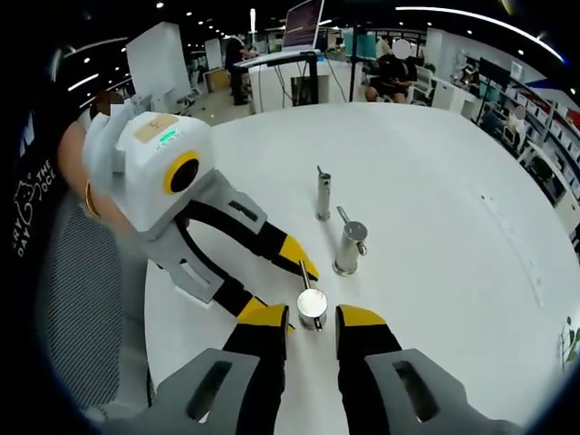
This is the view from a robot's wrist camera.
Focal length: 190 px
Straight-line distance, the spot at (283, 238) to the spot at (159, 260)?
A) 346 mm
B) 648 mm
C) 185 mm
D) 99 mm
D
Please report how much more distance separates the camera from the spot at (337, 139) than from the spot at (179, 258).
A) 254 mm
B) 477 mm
A
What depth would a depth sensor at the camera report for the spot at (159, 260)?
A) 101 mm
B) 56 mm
A
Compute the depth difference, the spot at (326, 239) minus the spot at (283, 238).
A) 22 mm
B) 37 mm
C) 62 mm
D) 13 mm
C
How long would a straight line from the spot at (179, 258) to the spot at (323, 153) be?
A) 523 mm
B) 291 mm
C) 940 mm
B
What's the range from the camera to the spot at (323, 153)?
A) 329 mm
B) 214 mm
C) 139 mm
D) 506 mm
A
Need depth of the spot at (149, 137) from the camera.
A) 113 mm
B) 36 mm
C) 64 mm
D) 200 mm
C
